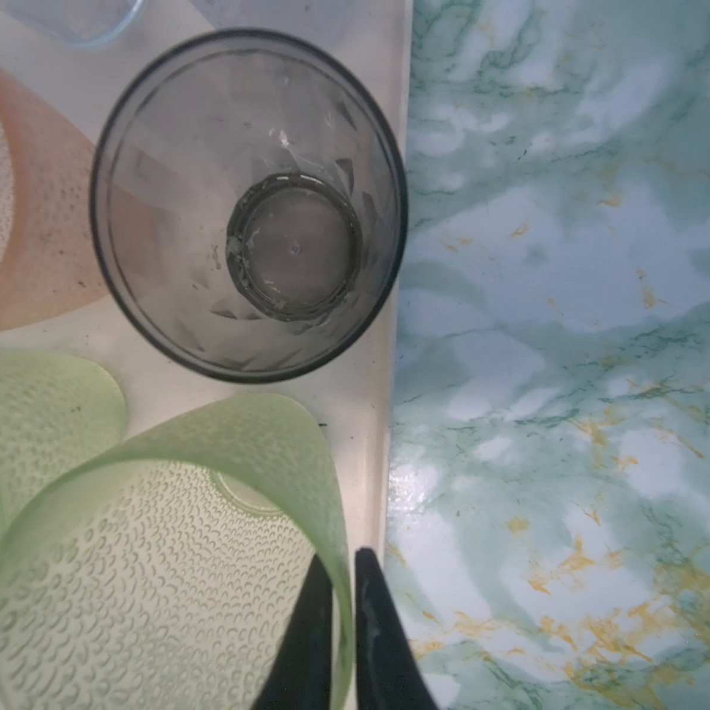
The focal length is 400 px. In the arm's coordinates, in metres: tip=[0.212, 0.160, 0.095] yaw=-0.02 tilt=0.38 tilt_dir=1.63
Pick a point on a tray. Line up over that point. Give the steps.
Tray: at (369, 400)
Spot straight below the gripper: (336, 571)
Error right in the picture ≈ 0.012 m
Error up in the picture ≈ 0.020 m
Picture right, in the arm's axes = (cos(yaw), sin(yaw)) = (cos(-0.02), sin(-0.02)) = (1.000, -0.020)
Picture up, in the arm's axes = (-sin(yaw), cos(yaw)) = (0.020, 1.000)
Move = error right × picture right + error up × picture up = 0.012 × (1.000, -0.020) + 0.020 × (0.020, 1.000) = (0.012, 0.020) m
New position = tip + move = (0.212, 0.160) + (0.012, 0.020) = (0.224, 0.180) m
Length of the move = √(0.012² + 0.020²) = 0.023 m
Lined up before the move (within 0.02 m)? 0.023 ≥ 0.02, so no
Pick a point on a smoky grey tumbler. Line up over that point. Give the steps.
Smoky grey tumbler: at (252, 203)
Spot straight below the gripper: (336, 571)
Error right in the picture ≈ -0.037 m
Error up in the picture ≈ 0.097 m
Picture right, in the arm's axes = (cos(yaw), sin(yaw)) = (cos(-0.02), sin(-0.02)) = (1.000, -0.020)
Picture up, in the arm's axes = (-sin(yaw), cos(yaw)) = (0.020, 1.000)
Move = error right × picture right + error up × picture up = -0.037 × (1.000, -0.020) + 0.097 × (0.020, 1.000) = (-0.035, 0.098) m
New position = tip + move = (0.212, 0.160) + (-0.035, 0.098) = (0.177, 0.258) m
Length of the move = √((-0.035)² + 0.098²) = 0.104 m
Lined up before the move (within 0.02 m)? 0.104 ≥ 0.02, so no
